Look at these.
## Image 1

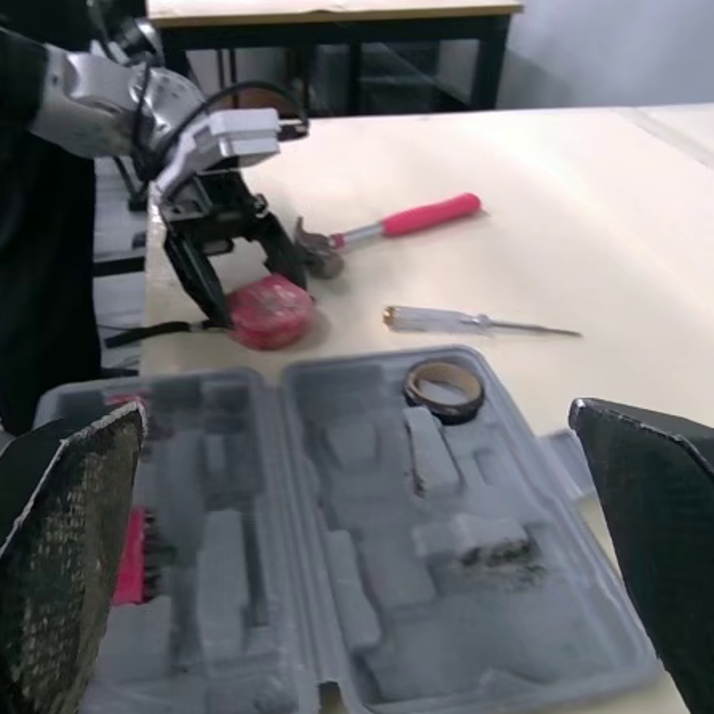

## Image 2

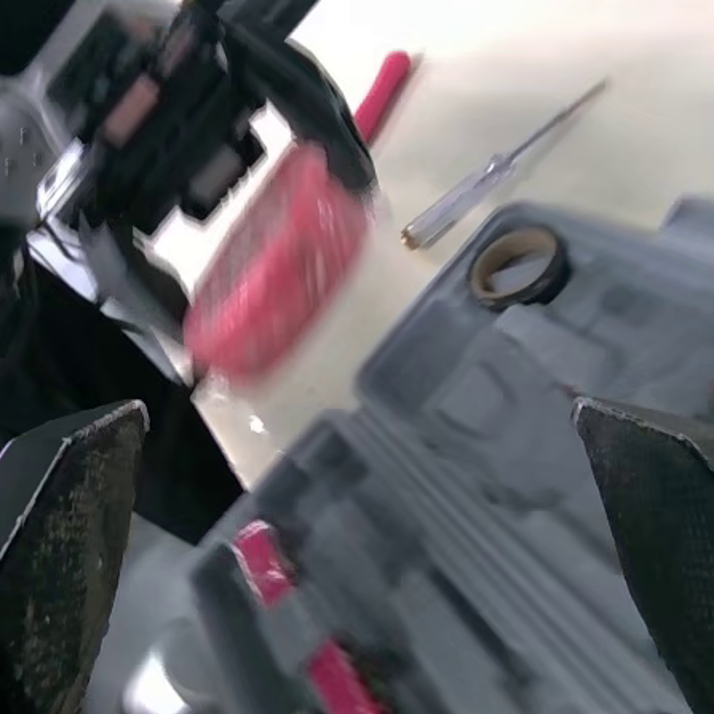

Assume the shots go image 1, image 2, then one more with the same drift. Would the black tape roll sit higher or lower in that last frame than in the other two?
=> higher
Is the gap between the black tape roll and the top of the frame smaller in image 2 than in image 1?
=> yes
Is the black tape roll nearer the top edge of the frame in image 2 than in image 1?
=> yes
